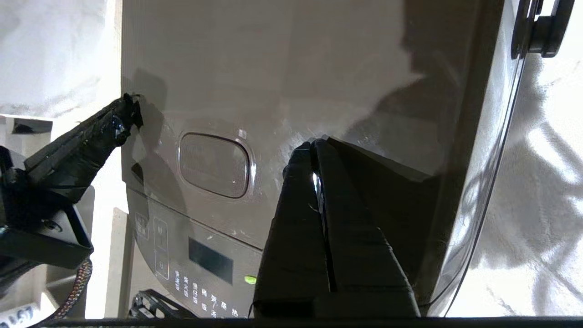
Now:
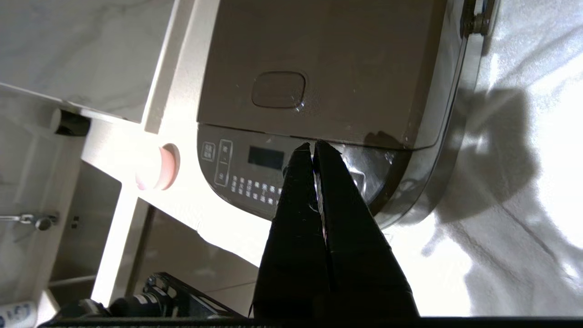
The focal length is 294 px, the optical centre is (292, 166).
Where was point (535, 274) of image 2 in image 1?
out of view
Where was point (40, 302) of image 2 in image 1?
[40, 302]
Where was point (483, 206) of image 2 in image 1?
[511, 256]
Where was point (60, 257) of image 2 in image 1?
hidden
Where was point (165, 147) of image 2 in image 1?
hidden
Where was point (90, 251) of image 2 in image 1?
hidden
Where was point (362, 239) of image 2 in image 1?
on the gripper
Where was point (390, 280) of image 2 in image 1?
on the gripper
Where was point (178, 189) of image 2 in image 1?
hidden
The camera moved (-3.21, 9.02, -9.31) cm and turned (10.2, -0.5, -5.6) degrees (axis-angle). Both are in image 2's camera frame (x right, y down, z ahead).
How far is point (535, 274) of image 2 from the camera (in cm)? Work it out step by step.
Match in image 1: out of view, so can't triangulate
Estimated depth ≈ 28.1 cm
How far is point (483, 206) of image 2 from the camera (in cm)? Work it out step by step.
Match in image 1: (511, 256)
Lens distortion: small
Without the rotation = (511, 256) rotated by (-10.2, 0.5, 5.6) degrees = (520, 342)
Disparity in y = 342 - 206 = 136 px
Pixels from centre = 342 - 166 = 176 px
Depth = (focal length × move down - pixels from centre × move ahead) / disparity = (294 × 9.02 - 176 × (-9.31)) / 136 = (2651.88 - (-1638.56)) / 136 = 4290.44 / 136 = 31.5 cm
